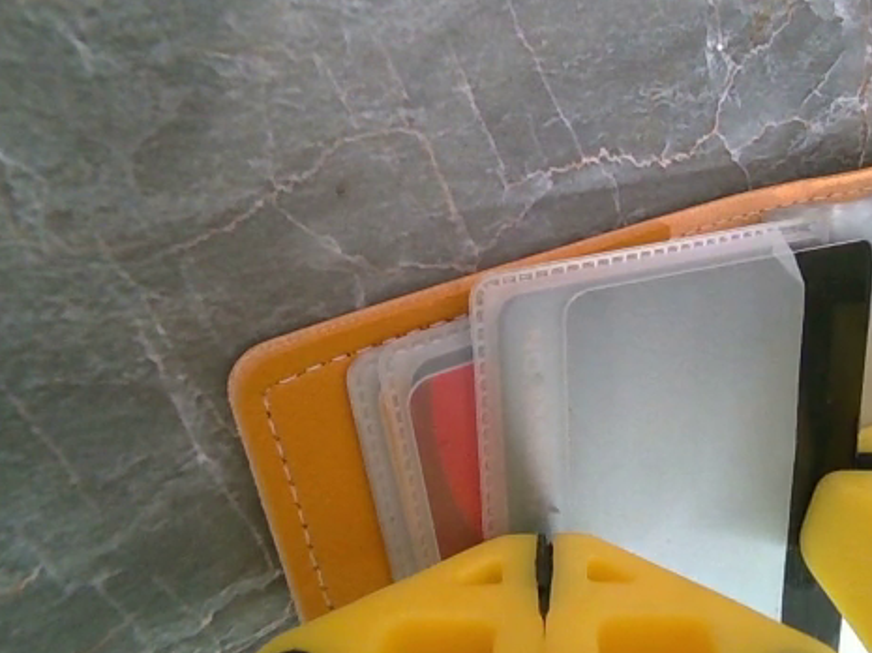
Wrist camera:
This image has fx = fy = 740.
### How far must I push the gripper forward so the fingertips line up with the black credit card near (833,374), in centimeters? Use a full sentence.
Along the tool axis, the black credit card near (833,374) sits beyond the tool tip by 2.7 cm.

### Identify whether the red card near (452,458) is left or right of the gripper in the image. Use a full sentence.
Relative to the gripper, the red card near (452,458) is on the left.

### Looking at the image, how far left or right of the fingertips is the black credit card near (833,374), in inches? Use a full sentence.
The lateral offset of the black credit card near (833,374) from the gripper fingertips is 1.7 in to the right.

